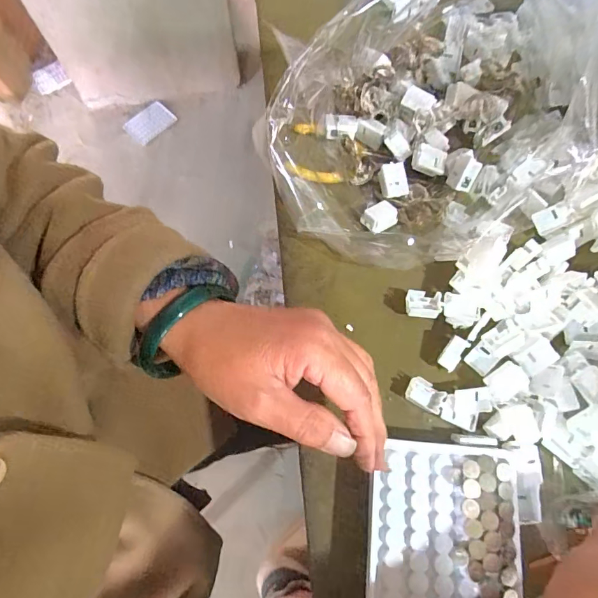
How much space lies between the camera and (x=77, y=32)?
3.286 ft

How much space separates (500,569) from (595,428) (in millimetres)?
119

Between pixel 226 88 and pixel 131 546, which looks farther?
pixel 226 88

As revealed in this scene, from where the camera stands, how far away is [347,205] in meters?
0.368

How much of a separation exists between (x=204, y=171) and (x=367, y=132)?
3.668 feet

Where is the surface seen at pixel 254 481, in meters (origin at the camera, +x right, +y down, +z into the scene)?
(-0.097, 0.396, 0.936)

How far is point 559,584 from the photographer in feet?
0.737

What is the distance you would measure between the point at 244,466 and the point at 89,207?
787mm

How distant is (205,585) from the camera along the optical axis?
398 mm

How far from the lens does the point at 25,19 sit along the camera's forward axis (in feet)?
3.635

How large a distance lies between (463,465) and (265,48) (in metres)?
0.393

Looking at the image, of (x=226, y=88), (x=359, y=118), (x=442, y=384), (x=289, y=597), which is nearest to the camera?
(x=442, y=384)

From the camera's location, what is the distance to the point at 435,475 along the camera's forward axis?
0.939ft

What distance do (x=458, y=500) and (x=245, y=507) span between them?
748 mm

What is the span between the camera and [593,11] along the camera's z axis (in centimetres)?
35.0

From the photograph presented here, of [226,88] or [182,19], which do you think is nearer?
[182,19]

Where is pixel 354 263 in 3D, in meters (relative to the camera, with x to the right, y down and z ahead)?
(0.046, -0.029, 0.353)

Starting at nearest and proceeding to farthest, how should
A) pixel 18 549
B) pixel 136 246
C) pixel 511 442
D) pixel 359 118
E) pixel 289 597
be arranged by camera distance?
pixel 18 549 → pixel 136 246 → pixel 511 442 → pixel 359 118 → pixel 289 597

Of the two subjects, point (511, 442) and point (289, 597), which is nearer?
point (511, 442)

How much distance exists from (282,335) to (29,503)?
0.452ft

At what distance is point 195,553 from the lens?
1.229 feet

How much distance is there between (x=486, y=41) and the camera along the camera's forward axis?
15.69 inches

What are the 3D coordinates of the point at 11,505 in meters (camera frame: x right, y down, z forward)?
(-0.125, 0.090, 0.188)
